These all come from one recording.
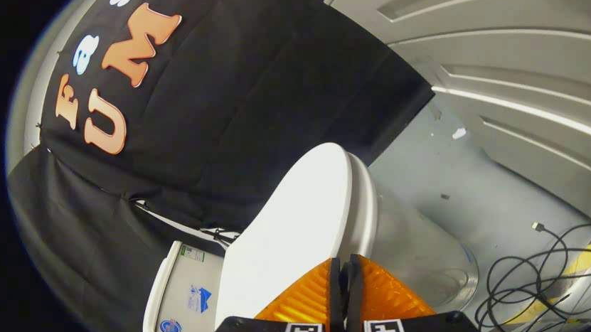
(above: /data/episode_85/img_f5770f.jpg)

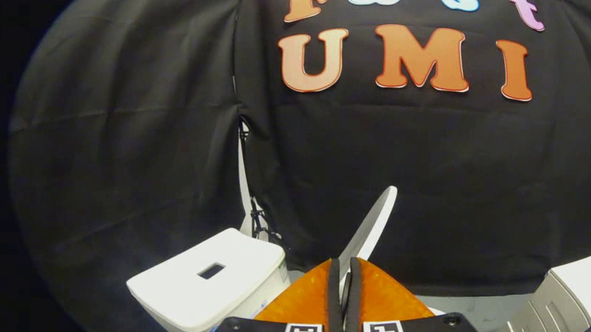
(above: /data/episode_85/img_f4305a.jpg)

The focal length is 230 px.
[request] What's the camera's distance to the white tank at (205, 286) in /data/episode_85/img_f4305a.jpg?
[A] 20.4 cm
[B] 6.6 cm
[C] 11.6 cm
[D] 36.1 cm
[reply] D
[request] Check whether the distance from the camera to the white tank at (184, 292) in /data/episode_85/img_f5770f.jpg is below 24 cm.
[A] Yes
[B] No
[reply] B
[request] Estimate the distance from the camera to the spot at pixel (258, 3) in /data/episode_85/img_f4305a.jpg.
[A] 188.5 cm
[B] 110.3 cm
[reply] B
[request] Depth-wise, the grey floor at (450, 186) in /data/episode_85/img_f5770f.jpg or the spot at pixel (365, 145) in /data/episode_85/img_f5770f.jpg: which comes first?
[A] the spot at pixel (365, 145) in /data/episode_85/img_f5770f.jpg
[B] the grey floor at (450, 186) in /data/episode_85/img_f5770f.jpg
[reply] B
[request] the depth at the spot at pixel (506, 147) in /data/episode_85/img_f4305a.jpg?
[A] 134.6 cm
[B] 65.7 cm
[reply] B
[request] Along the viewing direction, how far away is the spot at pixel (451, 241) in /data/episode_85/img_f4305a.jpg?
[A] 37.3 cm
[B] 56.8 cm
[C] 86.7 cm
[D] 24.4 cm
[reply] C
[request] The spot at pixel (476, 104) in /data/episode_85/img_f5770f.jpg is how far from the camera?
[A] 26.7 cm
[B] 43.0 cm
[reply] A
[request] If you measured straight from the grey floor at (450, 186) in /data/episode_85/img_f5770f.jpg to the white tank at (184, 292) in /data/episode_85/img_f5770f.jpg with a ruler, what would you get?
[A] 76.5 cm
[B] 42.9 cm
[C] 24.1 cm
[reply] A
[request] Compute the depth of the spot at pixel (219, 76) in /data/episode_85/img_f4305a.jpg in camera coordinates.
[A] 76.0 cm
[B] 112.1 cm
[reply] B
